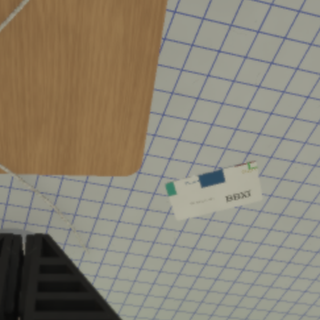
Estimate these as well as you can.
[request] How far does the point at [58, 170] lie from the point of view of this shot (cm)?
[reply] I'd estimate 50.3 centimetres.
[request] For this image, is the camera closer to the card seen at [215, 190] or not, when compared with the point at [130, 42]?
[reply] Nope
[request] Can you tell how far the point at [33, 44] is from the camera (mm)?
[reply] It's about 419 millimetres away.
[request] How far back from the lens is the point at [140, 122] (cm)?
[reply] It's about 48.0 centimetres away.
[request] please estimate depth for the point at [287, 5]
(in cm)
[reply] About 42.9 centimetres from the camera.
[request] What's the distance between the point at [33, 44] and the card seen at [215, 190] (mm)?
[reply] The distance is about 225 millimetres.
